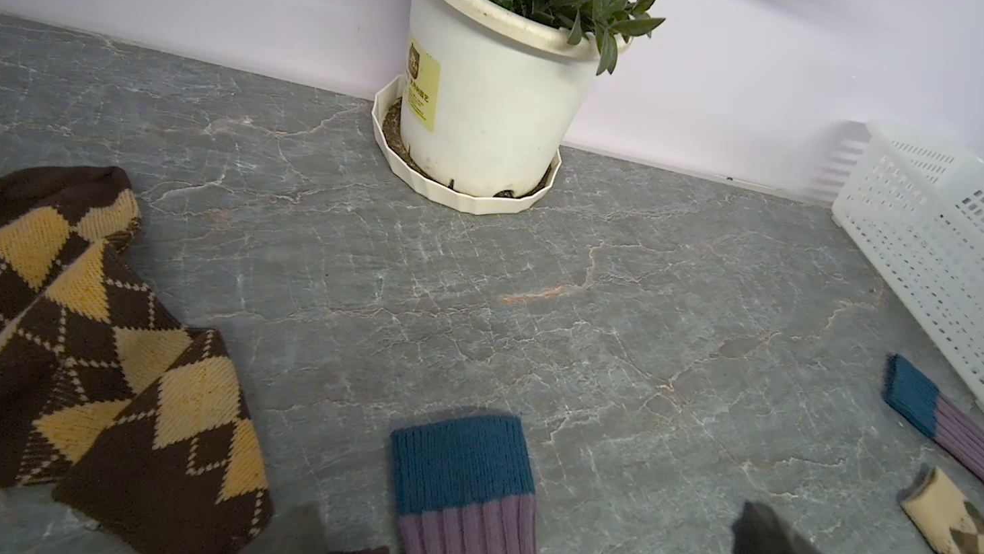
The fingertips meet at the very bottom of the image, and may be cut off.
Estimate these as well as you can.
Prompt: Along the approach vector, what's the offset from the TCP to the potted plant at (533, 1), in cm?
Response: 23.5cm

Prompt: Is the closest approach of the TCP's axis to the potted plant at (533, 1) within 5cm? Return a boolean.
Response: false

